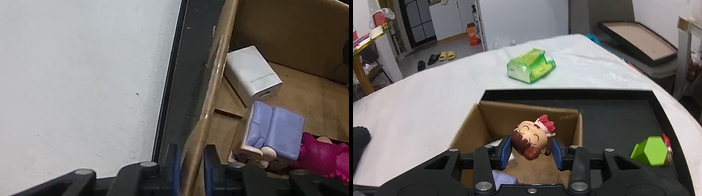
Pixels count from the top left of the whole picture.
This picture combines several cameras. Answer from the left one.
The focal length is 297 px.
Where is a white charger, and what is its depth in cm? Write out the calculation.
Position in the image: (254, 74)
Edges: (234, 51), (266, 98)
Apparent size = √((266 − 234)² + (98 − 51)²) = 57 px
True size ≈ 5.1 cm
Distance from the camera = focal length × true size / apparent size = 297 × 5.1 / 57 = 26.6 cm
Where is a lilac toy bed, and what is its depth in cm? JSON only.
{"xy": [276, 130], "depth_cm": 21.0}
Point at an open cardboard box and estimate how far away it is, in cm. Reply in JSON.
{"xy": [280, 22], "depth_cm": 25.0}
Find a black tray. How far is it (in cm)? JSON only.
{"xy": [192, 38], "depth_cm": 30.1}
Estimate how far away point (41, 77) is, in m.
0.262
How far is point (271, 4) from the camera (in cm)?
23.6
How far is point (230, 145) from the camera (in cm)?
23.9
